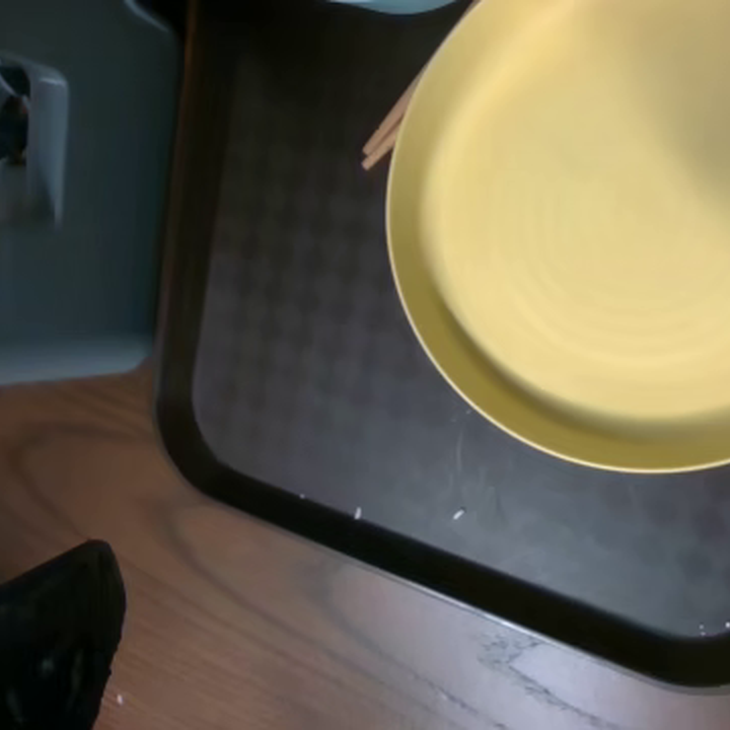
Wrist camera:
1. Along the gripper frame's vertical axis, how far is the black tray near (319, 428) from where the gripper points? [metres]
Down: 0.082 metres.
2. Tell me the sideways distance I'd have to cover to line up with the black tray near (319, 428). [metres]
Left: 0.056 metres.
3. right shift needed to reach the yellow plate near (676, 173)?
Yes.
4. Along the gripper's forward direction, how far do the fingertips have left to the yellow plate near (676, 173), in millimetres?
172 millimetres.
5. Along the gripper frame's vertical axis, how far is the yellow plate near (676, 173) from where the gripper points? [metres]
Up: 0.035 metres.
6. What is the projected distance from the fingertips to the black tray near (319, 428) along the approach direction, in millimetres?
191 millimetres.
